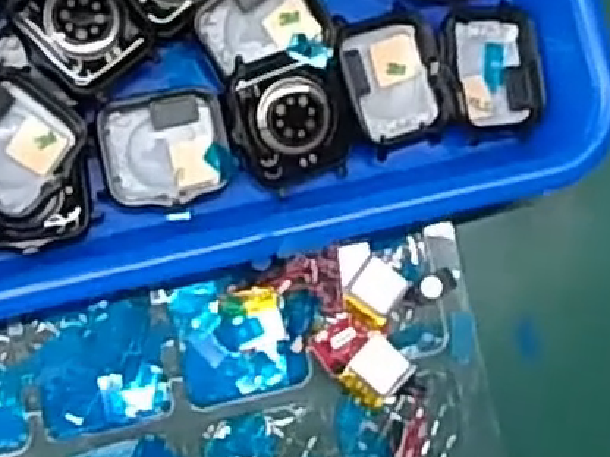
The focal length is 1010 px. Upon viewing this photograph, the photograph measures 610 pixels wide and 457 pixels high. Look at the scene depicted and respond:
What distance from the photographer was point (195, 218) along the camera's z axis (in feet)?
1.105

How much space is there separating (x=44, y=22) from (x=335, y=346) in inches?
5.60

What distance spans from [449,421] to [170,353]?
0.334 feet

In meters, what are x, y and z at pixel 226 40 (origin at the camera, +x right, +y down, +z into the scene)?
(-0.027, -0.062, 0.339)

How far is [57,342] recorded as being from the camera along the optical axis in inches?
13.19

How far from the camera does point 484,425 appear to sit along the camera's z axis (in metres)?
0.358

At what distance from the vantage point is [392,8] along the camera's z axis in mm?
350

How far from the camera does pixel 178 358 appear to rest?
343 mm

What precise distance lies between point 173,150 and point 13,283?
6.9cm

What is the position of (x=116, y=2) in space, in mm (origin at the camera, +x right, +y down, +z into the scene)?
(-60, -71, 320)

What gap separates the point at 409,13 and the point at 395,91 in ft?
0.085

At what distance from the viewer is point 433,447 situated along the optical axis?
1.177 feet

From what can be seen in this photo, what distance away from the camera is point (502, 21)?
360 millimetres

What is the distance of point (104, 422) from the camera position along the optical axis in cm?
33.4

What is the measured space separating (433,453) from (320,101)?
0.130m

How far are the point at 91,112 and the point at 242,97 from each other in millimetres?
49

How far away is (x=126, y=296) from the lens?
1.104 feet

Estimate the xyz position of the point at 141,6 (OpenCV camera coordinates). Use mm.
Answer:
(-53, -71, 325)
